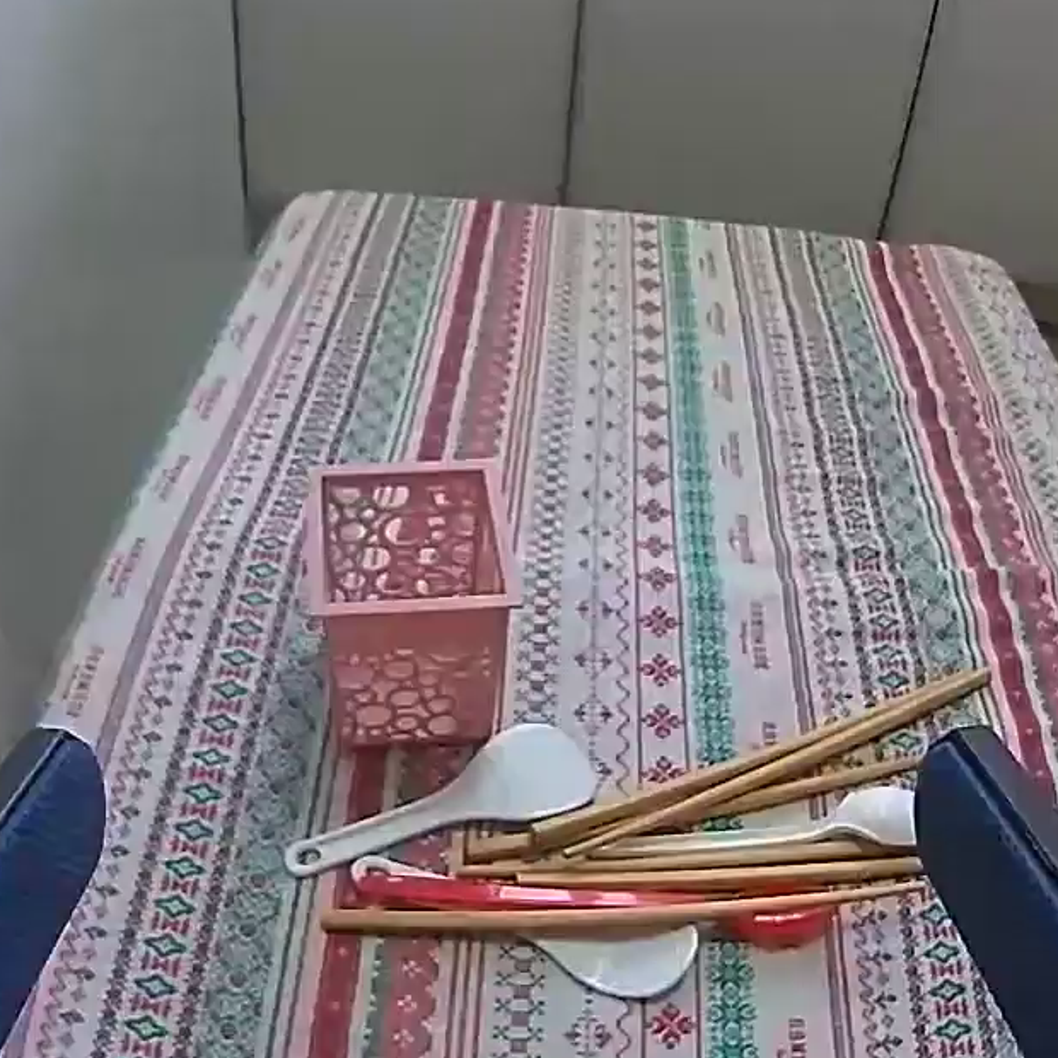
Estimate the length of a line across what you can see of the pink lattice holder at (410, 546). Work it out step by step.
Real span ≈ 11.8 cm
Edge pixels: (404, 462), (419, 742)
Apparent span = sqrt((419 - 404)^2 + (742 - 462)^2) = 280 px
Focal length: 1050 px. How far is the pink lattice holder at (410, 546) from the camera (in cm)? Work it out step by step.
Depth = focal length * real span / apparent span = 1050 * 11.8 / 280 = 44.2 cm
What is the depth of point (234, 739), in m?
0.431
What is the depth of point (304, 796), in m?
0.414
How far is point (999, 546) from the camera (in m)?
0.558
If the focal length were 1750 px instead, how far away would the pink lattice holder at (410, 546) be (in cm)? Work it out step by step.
Depth = focal length * real span / apparent span = 1750 * 11.8 / 280 = 73.8 cm
